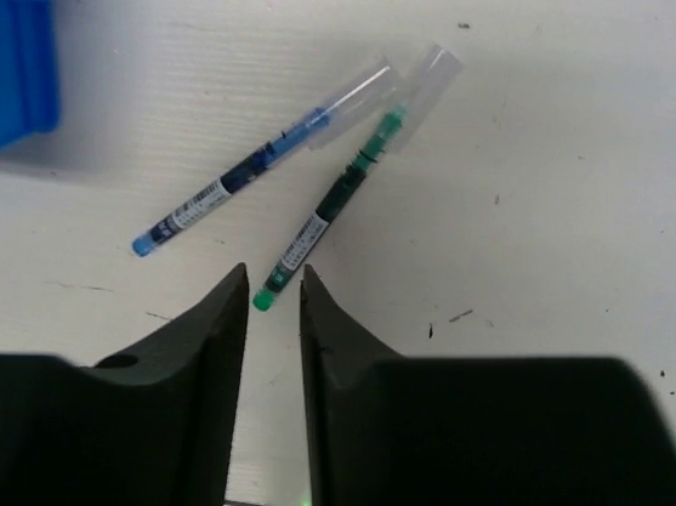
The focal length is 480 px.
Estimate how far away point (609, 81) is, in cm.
17.9
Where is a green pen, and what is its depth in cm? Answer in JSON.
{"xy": [437, 69], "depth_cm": 18.3}
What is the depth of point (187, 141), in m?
0.205
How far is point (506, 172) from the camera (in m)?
0.198
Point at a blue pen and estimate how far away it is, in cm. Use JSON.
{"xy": [368, 92], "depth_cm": 18.9}
